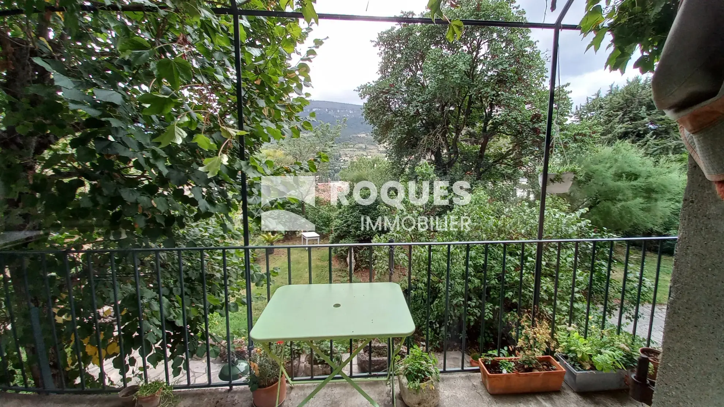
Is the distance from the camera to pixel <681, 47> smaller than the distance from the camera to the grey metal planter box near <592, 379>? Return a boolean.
true

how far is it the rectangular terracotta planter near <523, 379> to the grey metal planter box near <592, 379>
roughly 0.42 meters

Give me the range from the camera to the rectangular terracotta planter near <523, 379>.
roughly 2.01 meters

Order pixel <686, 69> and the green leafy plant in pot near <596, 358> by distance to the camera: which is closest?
pixel <686, 69>

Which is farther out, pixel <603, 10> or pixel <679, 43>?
pixel <603, 10>

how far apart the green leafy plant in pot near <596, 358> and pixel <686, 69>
roughly 1.72 meters

